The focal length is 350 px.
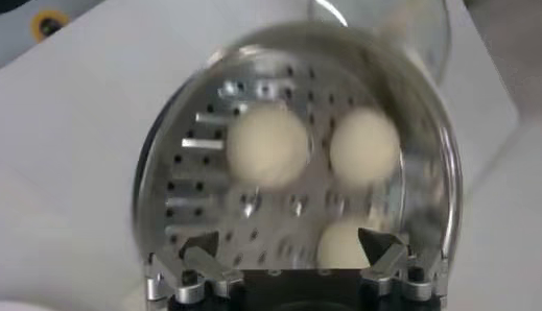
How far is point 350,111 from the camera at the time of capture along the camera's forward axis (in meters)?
0.366

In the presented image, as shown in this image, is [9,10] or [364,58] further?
[9,10]

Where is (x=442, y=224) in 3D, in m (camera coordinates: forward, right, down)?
(0.339, 0.171, 0.069)

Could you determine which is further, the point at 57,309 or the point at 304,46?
the point at 57,309

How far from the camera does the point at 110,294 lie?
40.9cm

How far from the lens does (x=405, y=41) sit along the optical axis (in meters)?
0.583

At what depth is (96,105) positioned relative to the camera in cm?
40.4

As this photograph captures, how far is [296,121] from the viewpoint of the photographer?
0.307m

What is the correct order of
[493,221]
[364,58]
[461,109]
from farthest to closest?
[461,109]
[493,221]
[364,58]

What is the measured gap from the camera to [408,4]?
20.98 inches

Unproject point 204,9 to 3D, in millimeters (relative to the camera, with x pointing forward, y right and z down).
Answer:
(455, -88, -192)

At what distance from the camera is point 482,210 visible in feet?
1.962

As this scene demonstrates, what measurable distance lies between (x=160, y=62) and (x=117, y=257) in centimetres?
24.4

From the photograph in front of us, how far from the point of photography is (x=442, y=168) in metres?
0.339

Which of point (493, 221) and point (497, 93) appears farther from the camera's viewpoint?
point (497, 93)

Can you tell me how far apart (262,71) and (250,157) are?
3.53 inches

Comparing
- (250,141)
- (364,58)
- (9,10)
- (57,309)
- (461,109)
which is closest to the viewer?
(250,141)

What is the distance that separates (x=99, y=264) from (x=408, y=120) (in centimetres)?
38.6

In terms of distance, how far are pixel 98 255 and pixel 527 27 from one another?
125.6 cm

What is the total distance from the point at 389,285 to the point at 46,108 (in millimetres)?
399

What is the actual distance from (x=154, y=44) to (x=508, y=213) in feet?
1.984

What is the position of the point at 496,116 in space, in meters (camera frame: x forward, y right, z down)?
(0.670, 0.446, -0.077)

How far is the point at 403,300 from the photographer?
0.486 feet
